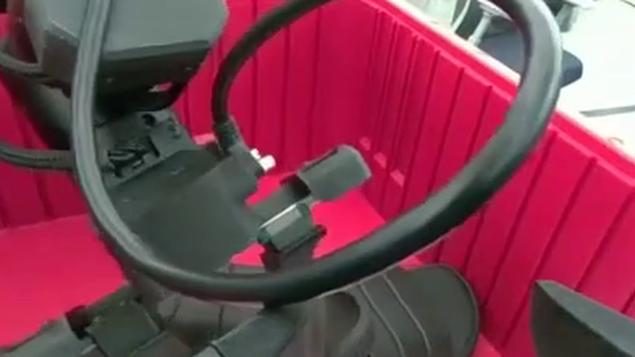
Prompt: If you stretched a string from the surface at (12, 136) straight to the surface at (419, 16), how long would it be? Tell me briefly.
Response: Estimated: 13.0 inches.

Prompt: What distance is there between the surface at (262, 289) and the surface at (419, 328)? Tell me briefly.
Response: About 12.4 inches apart.

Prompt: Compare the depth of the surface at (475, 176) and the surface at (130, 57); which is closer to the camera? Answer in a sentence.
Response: The surface at (475, 176) is nearer.

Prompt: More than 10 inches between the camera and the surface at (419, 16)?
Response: Yep.

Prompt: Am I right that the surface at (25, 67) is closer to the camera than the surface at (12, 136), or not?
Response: Yep.

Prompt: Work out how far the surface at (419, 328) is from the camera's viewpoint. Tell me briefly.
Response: 15.0 inches from the camera.

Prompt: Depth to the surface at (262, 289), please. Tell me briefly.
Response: Roughly 3.6 inches.

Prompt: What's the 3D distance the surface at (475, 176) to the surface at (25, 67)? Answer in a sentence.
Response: That's roughly 7.0 inches.

